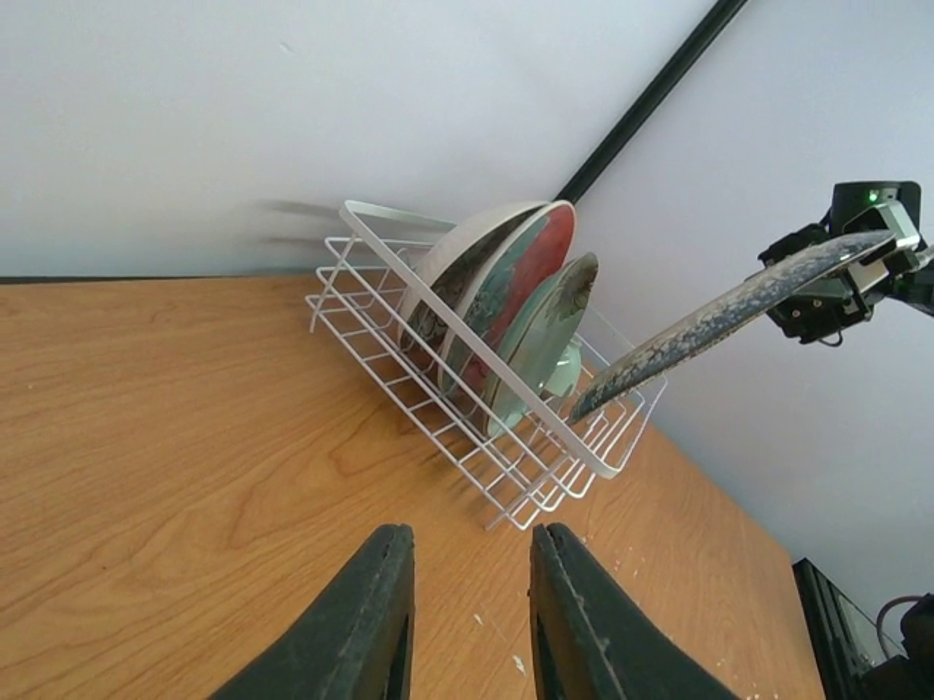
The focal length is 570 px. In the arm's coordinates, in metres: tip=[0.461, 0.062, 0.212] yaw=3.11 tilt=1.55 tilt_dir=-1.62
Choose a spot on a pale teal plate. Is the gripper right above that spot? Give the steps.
Pale teal plate: pixel (536, 339)
Going straight down, the gripper lands: below the picture
Gap right in the picture ~ 0.124 m
Gap up in the picture ~ 0.377 m
Picture right, in the arm's axes = (cos(yaw), sin(yaw)) = (cos(3.11), sin(3.11)) = (-1.000, 0.032)
Picture up, in the arm's axes = (-sin(yaw), cos(yaw)) = (-0.032, -1.000)
Move = gap right * picture right + gap up * picture up = 0.124 * (-1.000, 0.032) + 0.377 * (-0.032, -1.000) = (-0.136, -0.373) m
Goal = tip + move = (0.461, 0.062) + (-0.136, -0.373) = (0.325, -0.311) m
Distance to move = sqrt((-0.136)**2 + (-0.373)**2) = 0.397 m
Lined up (within 0.02 m)? 0.397 >= 0.02, so no
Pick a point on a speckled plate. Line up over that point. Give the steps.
Speckled plate: pixel (715, 321)
Going straight down, the gripper lands: below the picture
Gap right in the picture ~ 0.153 m
Gap up in the picture ~ 0.243 m
Picture right, in the arm's axes = (cos(yaw), sin(yaw)) = (cos(3.11), sin(3.11)) = (-1.000, 0.032)
Picture up, in the arm's axes = (-sin(yaw), cos(yaw)) = (-0.032, -1.000)
Move = gap right * picture right + gap up * picture up = 0.153 * (-1.000, 0.032) + 0.243 * (-0.032, -1.000) = (-0.161, -0.238) m
Goal = tip + move = (0.461, 0.062) + (-0.161, -0.238) = (0.300, -0.176) m
Distance to move = sqrt((-0.161)**2 + (-0.238)**2) = 0.287 m
Lined up before the move (within 0.02 m)? 0.287 >= 0.02, so no
